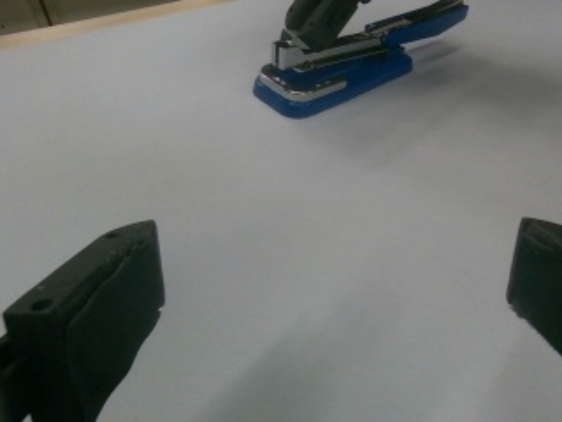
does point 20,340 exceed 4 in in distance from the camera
No

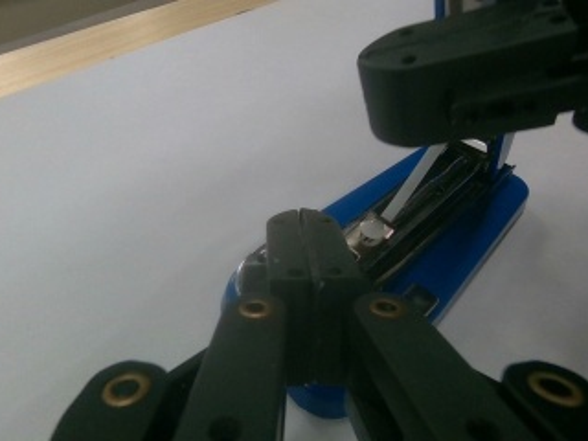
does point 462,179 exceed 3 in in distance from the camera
Yes

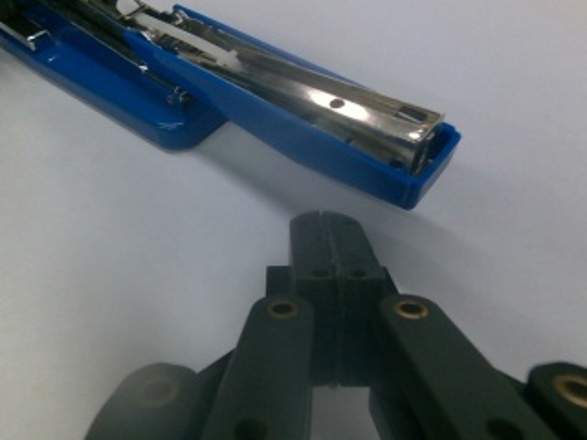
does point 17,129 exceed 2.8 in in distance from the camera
Yes

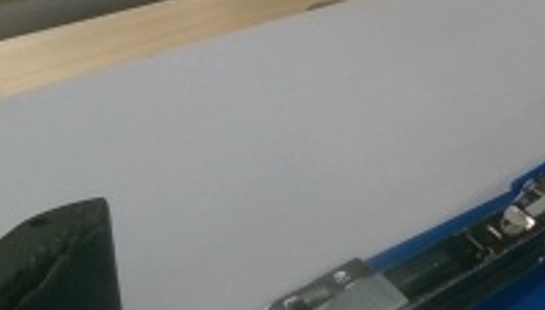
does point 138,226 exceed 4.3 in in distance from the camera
Yes

